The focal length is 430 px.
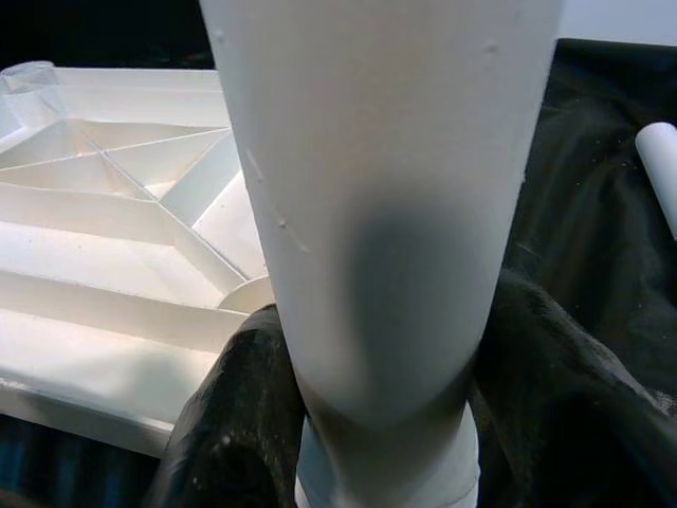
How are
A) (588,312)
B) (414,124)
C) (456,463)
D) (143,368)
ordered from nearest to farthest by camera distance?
(414,124), (456,463), (143,368), (588,312)

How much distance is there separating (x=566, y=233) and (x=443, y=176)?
29.1 cm

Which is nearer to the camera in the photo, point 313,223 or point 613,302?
point 313,223

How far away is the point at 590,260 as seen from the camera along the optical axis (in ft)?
0.909

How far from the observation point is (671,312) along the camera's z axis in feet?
0.784

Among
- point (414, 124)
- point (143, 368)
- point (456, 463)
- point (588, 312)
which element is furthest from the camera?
point (588, 312)

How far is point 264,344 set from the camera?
2.64 inches

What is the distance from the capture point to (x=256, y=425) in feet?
0.188

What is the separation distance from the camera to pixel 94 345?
180 millimetres

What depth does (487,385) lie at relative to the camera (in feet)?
0.229

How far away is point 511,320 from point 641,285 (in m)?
0.245

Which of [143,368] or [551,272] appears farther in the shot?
[551,272]

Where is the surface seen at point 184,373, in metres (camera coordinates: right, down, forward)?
(-0.059, 0.047, 0.163)

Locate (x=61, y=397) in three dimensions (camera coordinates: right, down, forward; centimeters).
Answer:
(-10.4, 5.6, 16.0)

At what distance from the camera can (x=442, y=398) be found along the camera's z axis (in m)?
0.069

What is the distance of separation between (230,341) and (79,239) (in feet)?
0.686

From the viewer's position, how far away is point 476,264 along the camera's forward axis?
0.190 feet

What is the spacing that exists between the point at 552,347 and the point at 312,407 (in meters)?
0.039

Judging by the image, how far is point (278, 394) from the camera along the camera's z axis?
0.209 ft

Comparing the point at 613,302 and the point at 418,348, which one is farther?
the point at 613,302

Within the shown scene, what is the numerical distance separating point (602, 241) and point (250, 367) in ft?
0.986

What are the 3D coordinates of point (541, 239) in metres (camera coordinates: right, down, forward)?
(0.140, -0.006, 0.295)
